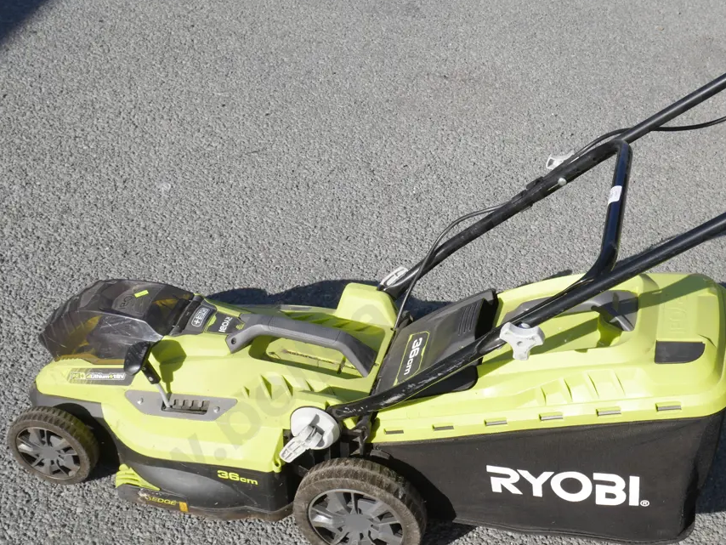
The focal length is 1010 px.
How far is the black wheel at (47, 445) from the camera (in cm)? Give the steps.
Opposite edges: (8, 445), (99, 445)
Actual size ≈ 15.1 cm
Apparent size = 99 - 8 = 91 px
Distance from the camera = focal length × actual size / apparent size = 1010 × 15.1 / 91 = 167.6 cm
